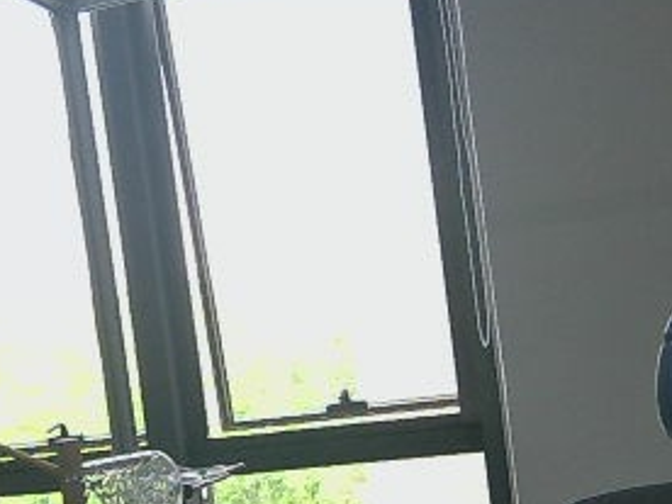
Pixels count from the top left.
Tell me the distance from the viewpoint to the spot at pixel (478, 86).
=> ~267.5 cm.
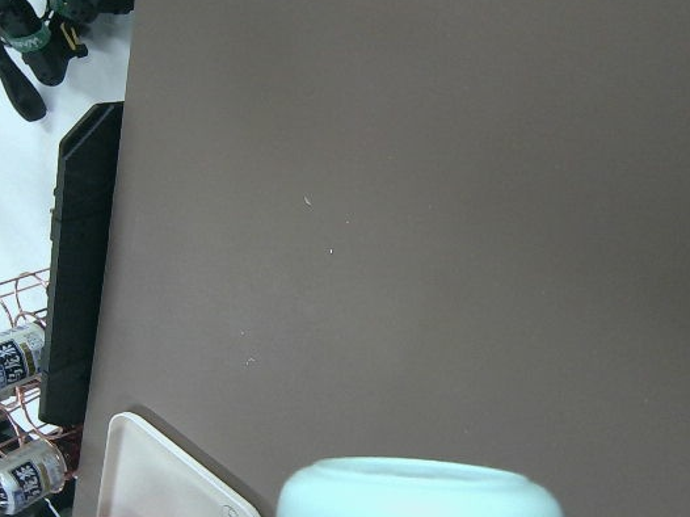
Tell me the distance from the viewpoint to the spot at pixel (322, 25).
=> ~41.4 cm.
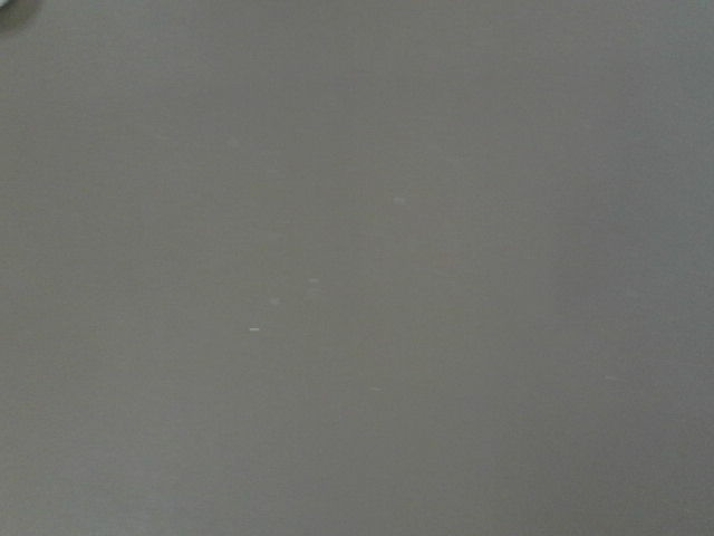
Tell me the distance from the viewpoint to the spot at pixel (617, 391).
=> ~24.2 cm.
